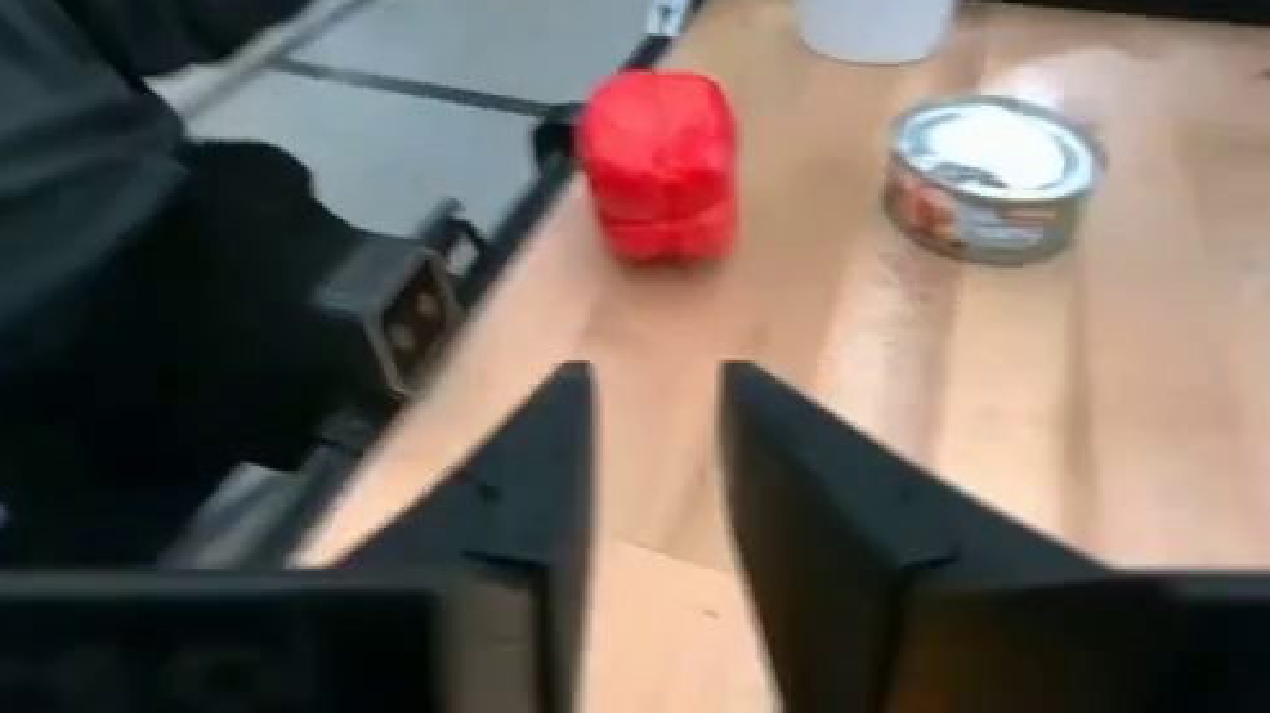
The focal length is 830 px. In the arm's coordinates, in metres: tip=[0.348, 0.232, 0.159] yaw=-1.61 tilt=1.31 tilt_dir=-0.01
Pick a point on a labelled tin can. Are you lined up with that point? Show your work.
Labelled tin can: at (995, 168)
Where the gripper would land if lowered straight down: below the image
Error right in the image ~ 0.157 m
Error up in the image ~ 0.228 m
Image right, in the arm's axes = (cos(yaw), sin(yaw)) = (cos(-1.61), sin(-1.61)) = (-0.039, -0.999)
Image up, in the arm's axes = (-sin(yaw), cos(yaw)) = (0.999, -0.039)
Move = error right * image right + error up * image up = 0.157 * (-0.039, -0.999) + 0.228 * (0.999, -0.039) = (0.222, -0.166) m
Target = tip + move = (0.348, 0.232) + (0.222, -0.166) = (0.570, 0.066) m
Length of the move = sqrt(0.222**2 + (-0.166)**2) = 0.277 m
Lined up (within 0.02 m)? 0.277 >= 0.02, so no
